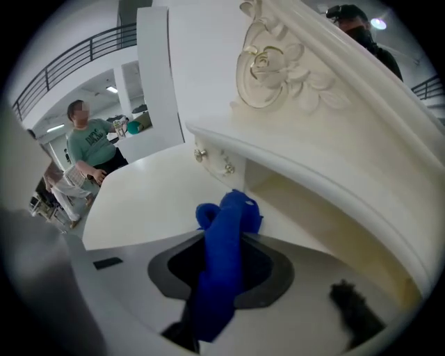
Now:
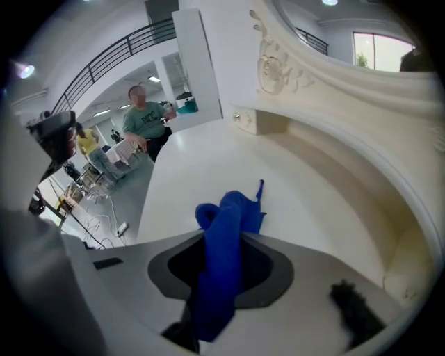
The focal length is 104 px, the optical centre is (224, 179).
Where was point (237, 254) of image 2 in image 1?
on the gripper
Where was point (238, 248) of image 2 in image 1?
on the gripper
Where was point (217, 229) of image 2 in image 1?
on the gripper
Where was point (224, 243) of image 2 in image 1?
on the gripper
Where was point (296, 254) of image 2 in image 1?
on the gripper
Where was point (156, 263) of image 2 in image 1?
on the gripper
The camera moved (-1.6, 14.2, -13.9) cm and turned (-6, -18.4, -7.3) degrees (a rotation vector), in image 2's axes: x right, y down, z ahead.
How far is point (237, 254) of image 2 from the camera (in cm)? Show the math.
Match in image 1: it moves with the camera, so can't triangulate
Depth: about 7.6 cm
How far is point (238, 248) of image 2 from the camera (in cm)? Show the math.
Match in image 1: it moves with the camera, so can't triangulate
Depth: about 8.0 cm
